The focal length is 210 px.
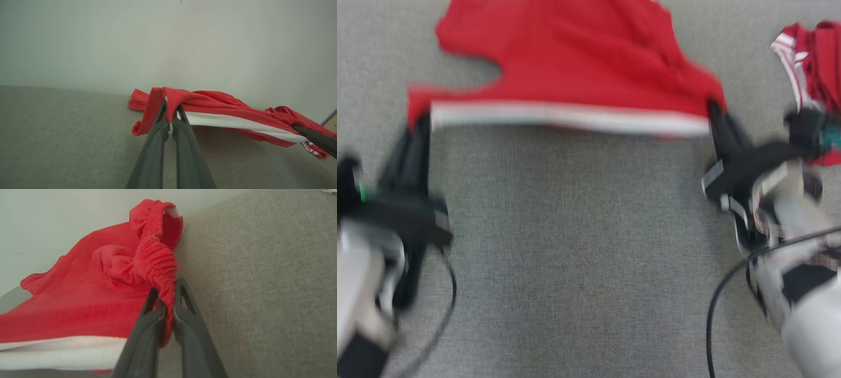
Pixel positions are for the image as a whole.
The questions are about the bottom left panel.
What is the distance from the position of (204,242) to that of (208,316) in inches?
2.82

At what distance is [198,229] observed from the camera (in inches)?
7.59

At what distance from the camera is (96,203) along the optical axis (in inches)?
14.86

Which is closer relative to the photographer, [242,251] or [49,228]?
[242,251]

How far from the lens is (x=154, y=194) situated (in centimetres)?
35.3

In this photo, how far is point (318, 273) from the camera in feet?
0.380

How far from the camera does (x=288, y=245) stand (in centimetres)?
13.6

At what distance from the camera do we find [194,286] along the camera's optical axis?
0.152 m

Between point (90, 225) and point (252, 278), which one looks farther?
point (90, 225)

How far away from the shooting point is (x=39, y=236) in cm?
45.9

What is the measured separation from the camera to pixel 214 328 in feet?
0.411

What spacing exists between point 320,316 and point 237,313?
0.137 feet

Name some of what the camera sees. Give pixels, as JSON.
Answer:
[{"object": "gathered elastic waistband", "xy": [156, 257]}]

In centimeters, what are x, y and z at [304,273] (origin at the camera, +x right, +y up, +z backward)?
(8.0, 0.6, -11.9)

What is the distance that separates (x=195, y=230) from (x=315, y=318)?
124mm

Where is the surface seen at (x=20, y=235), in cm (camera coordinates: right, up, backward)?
(-33.1, 10.8, -46.0)

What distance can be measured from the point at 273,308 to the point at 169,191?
0.293 meters

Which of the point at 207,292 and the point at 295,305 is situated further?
the point at 207,292
